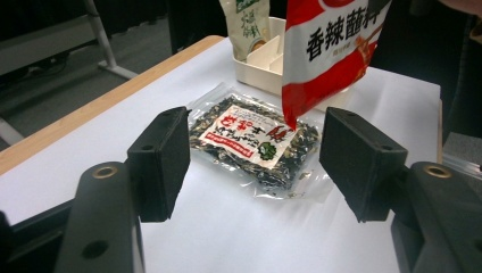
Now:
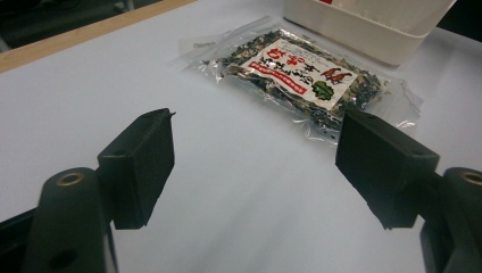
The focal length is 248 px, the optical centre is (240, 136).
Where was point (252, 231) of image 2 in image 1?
out of view
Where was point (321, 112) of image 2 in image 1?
[263, 173]
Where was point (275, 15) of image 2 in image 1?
[231, 79]
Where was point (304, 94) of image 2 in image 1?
[250, 158]
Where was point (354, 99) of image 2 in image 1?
[293, 154]
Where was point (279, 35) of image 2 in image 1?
[231, 101]
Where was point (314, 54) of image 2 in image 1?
[261, 115]
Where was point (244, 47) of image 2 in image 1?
[202, 118]
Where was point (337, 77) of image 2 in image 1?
[280, 135]
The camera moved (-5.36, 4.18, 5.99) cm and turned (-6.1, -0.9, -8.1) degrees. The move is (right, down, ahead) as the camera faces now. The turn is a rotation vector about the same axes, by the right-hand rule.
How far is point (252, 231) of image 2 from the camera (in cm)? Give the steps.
In image 1: out of view, so can't triangulate
Depth by eye ≈ 19.0 cm
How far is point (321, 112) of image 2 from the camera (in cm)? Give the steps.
In image 1: (263, 173)
Lens distortion: small
Corrected for the turn = (263, 173) rotated by (6.1, 0.9, 8.1) degrees = (263, 150)
Shift in x = 263 - 321 = -58 px
Pixels from centre = 263 - 240 = 23 px
Depth = (focal length × move right - pixels from centre × move ahead) / shift = (248 × (-5.36) - 23 × 5.99) / (-58) = (-1329.28 - 137.77) / (-58) = -1467.05 / (-58) = 25.3 cm
